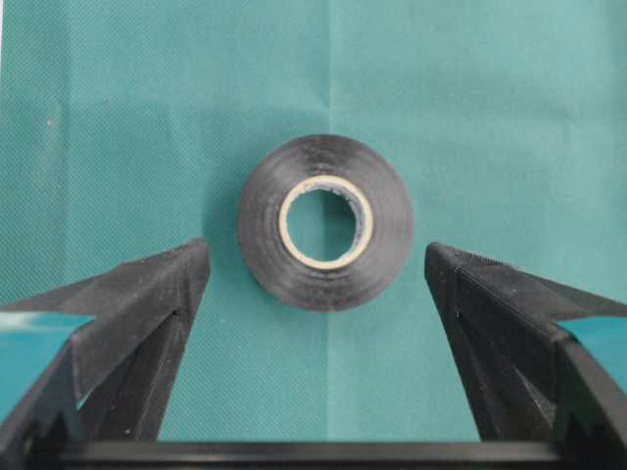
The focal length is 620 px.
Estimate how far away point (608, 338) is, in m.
0.093
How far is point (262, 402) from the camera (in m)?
0.254
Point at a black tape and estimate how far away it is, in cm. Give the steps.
Location: (306, 286)
Edges: (325, 135), (325, 309)
Size in pixels = 309 - 135 = 174 px
Actual size ≈ 6.9 cm
Depth = focal length · actual size / size in pixels = 620 · 6.9 / 174 = 24.6 cm
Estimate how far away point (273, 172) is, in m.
0.247
